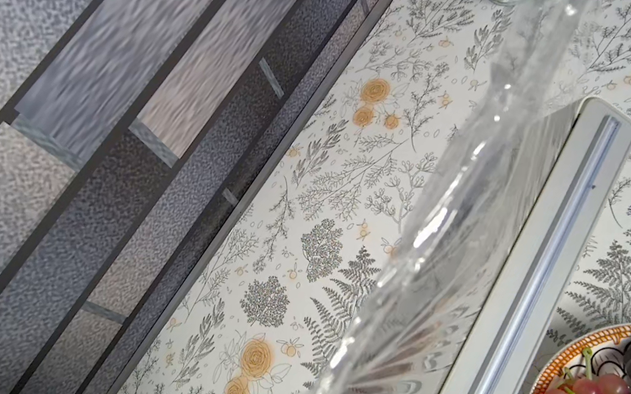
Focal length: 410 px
Find the distance between the surface at [330, 208] and the camera. Use meters. Leave out the unit. 0.521
Give the depth of the surface at [171, 224] relative to the camera. Use meters. Leave out the unit. 0.503
How far does the camera sit from the surface at [64, 204]? Use meters. Leave out the unit. 0.375
What's the as-the-crow-flies distance from the surface at [396, 232] to the surface at [64, 204]? Use meters. Leave out the unit. 0.354
